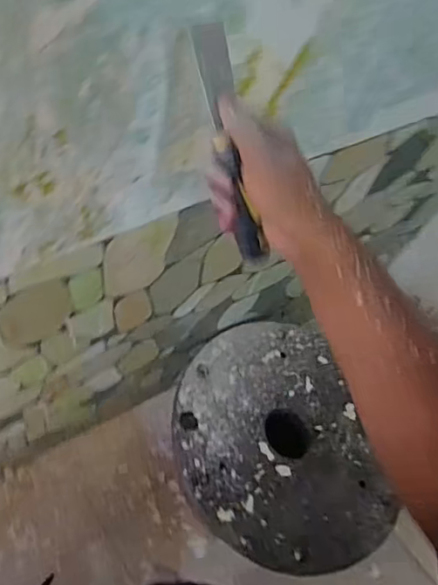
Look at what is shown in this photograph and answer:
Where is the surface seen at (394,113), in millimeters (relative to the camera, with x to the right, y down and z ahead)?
(258, -277, 823)

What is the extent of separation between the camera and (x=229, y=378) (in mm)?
1298

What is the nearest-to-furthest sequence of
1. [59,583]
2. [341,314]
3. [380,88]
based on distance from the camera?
1. [341,314]
2. [380,88]
3. [59,583]

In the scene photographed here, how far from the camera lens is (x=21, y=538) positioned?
1357mm

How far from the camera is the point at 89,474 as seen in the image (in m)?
1.453

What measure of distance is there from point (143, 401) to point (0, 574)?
496 millimetres

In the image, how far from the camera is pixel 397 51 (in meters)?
0.655

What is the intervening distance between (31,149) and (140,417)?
114.8cm

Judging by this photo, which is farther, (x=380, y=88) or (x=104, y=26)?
(x=380, y=88)

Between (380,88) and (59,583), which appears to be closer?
(380,88)

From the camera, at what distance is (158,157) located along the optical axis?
0.576m

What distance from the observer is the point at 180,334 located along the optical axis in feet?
3.925

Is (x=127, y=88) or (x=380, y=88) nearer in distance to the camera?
(x=127, y=88)

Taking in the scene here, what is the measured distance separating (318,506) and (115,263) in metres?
0.745

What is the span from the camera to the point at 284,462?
49.73 inches

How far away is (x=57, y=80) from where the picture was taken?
1.319 feet

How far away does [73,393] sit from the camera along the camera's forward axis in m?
1.216

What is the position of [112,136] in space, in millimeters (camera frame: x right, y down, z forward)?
(-107, -158, 506)

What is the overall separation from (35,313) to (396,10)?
0.618m

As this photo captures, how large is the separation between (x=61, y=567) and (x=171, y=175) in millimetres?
1126

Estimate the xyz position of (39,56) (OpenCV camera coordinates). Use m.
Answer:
(-0.139, -0.183, 0.370)

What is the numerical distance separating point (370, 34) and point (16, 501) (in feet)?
4.282

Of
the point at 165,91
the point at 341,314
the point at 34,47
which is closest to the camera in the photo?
the point at 34,47
